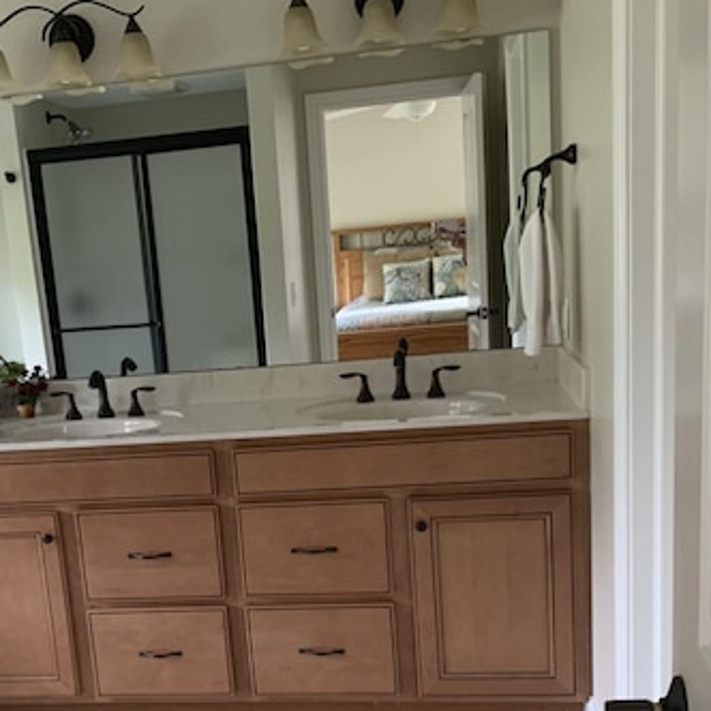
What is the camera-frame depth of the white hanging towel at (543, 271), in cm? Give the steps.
Edges: (536, 206), (542, 350)
Physical size across the line of sight ≈ 36.7 cm
Size in the image = √((542 - 536)² + (350 - 206)²) = 144 px
Focal length ≈ 1030 px
Distance = focal length · physical size / size in the image = 1030 · 36.7 / 144 = 262.5 cm
